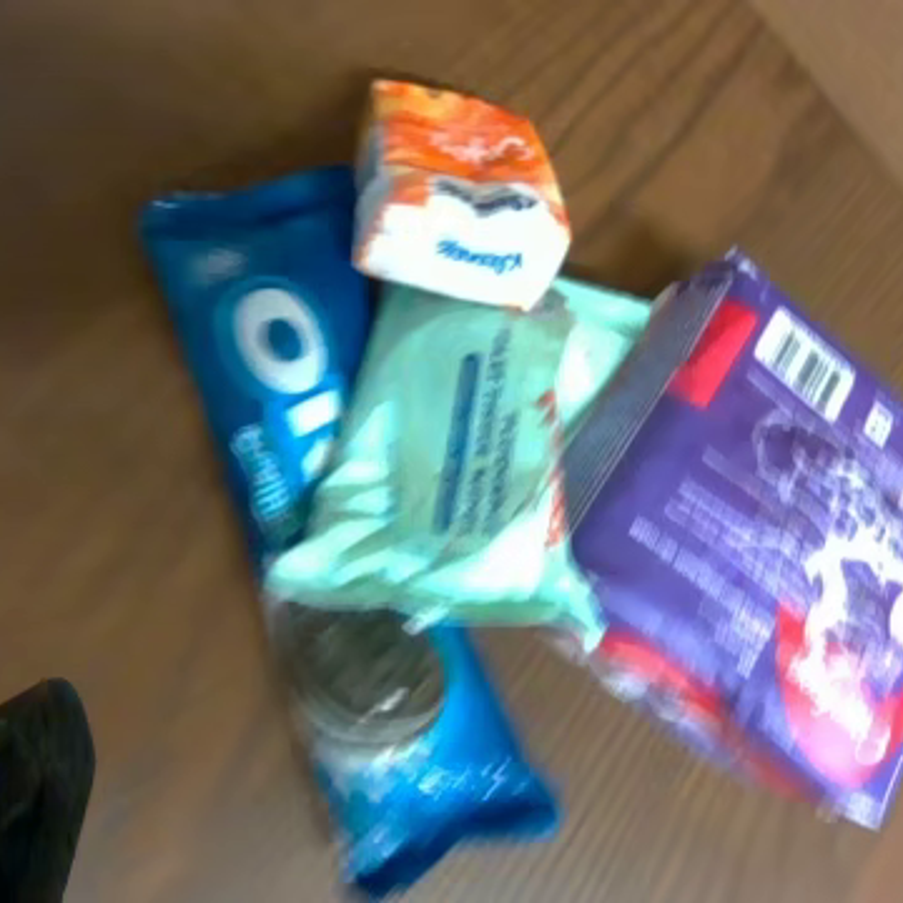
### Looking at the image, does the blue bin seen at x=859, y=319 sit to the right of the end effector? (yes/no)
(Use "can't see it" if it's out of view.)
can't see it

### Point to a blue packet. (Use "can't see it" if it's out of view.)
x=252, y=377

